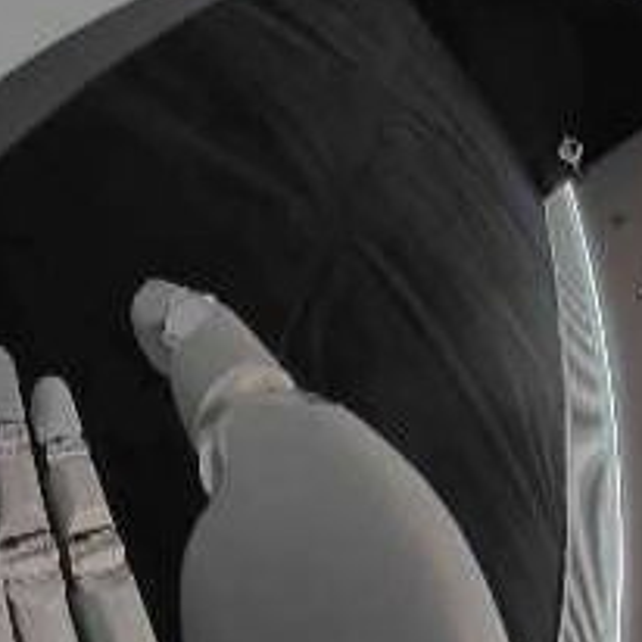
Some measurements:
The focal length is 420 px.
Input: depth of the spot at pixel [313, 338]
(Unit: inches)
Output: 33.5 inches
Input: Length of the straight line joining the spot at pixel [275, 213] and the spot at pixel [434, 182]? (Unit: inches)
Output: 33.1 inches
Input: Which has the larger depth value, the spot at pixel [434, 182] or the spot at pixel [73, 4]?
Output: the spot at pixel [434, 182]
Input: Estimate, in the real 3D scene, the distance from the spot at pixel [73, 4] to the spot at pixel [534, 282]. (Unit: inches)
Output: 84.9 inches
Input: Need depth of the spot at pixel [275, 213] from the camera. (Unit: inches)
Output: 35.4 inches
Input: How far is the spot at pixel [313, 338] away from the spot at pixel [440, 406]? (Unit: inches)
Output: 16.7 inches
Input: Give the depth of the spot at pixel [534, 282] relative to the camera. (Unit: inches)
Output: 79.0 inches
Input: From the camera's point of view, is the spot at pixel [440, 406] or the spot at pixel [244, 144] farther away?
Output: the spot at pixel [440, 406]
